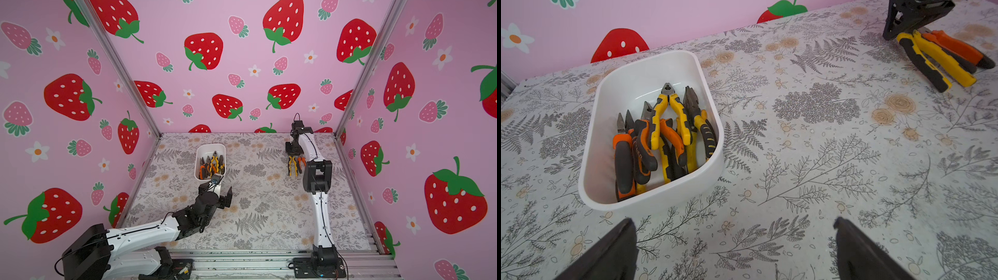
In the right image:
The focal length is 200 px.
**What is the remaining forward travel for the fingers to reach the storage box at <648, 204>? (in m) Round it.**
Roughly 0.09 metres

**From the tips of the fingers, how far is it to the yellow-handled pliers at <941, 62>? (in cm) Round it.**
Roughly 42 centimetres

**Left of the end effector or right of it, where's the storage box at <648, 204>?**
Left

